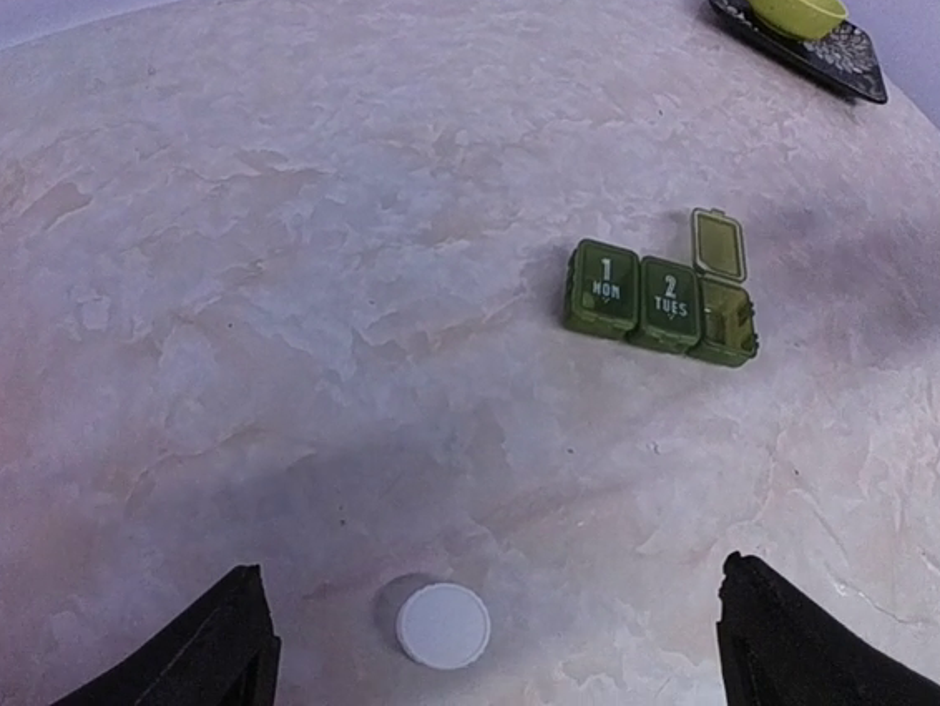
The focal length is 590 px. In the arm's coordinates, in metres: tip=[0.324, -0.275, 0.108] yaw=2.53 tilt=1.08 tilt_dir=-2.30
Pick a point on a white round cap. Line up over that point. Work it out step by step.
White round cap: pixel (444, 622)
Where the gripper would land: (437, 629)
Offset right in the image ≈ 0.003 m
Offset up in the image ≈ 0.003 m
Image right, in the arm's axes = (cos(yaw), sin(yaw)) = (cos(2.53), sin(2.53)) = (-0.819, 0.574)
Image up, in the arm's axes = (-sin(yaw), cos(yaw)) = (-0.574, -0.819)
Move = offset right × image right + offset up × image up = 0.003 × (-0.819, 0.574) + 0.003 × (-0.574, -0.819) = (-0.004, -0.001) m
New position = tip + move = (0.324, -0.275) + (-0.004, -0.001) = (0.320, -0.276) m
Distance to move = √((-0.004)² + (-0.001)²) = 0.004 m
Lined up to begin with (within 0.02 m)? 0.004 < 0.02, so yes
